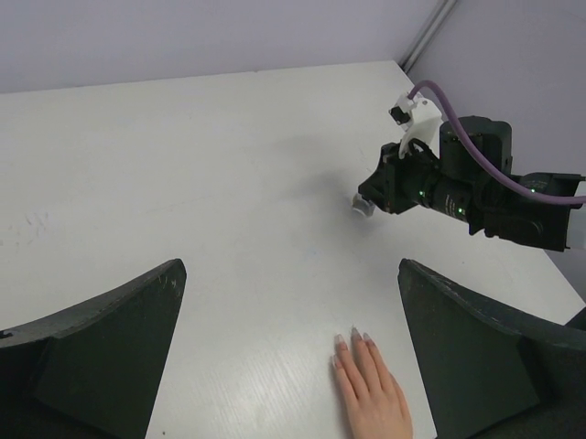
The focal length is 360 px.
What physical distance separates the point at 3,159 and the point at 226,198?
0.980 ft

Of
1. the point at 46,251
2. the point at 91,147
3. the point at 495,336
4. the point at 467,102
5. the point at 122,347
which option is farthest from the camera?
the point at 467,102

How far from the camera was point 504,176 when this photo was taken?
1.185ft

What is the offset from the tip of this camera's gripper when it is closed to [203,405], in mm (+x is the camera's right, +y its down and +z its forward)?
(-104, 192, 264)

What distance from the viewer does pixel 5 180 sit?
0.46 meters

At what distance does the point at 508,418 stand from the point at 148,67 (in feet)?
2.19

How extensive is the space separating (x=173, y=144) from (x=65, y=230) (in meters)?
0.20

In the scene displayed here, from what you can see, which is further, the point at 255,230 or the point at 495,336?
the point at 255,230

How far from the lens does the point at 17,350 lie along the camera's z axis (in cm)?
6.3

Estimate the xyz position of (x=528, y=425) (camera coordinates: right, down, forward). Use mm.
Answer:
(46, 39, 69)

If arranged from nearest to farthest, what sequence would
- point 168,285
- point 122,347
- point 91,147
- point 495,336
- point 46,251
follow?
point 495,336 < point 122,347 < point 168,285 < point 46,251 < point 91,147

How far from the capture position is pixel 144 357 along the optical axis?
0.11 metres

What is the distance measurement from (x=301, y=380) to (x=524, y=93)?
715mm

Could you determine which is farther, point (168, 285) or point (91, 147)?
point (91, 147)

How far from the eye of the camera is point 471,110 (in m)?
0.84

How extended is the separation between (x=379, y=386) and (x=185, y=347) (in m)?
0.25

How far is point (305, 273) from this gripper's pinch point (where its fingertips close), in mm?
390

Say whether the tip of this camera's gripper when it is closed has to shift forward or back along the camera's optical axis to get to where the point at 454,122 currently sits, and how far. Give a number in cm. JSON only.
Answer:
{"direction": "forward", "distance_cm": 23.0}

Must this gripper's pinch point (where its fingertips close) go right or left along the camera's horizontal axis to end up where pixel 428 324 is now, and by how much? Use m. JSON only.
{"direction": "right", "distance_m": 0.046}

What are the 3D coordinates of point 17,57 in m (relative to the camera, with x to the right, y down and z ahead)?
(-0.380, -0.230, 0.488)

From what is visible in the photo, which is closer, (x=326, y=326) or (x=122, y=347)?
(x=122, y=347)

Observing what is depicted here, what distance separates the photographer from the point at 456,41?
0.82 m

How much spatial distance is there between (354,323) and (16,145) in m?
0.53

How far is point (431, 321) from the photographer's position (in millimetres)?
116

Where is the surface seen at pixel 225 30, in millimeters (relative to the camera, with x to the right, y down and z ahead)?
(-118, -331, 607)

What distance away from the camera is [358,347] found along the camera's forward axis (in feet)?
1.61

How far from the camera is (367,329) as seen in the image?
1.717ft
